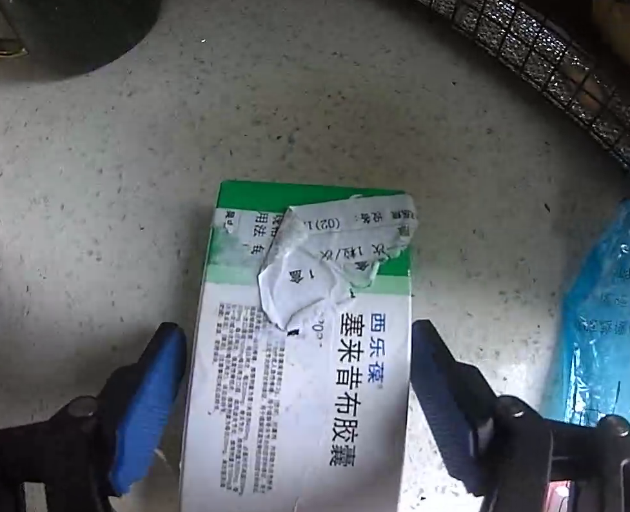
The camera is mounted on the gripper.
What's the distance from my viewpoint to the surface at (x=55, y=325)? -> roughly 10.5 cm
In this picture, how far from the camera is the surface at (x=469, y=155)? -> roughly 12.4 cm
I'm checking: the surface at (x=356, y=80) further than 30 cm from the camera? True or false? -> false
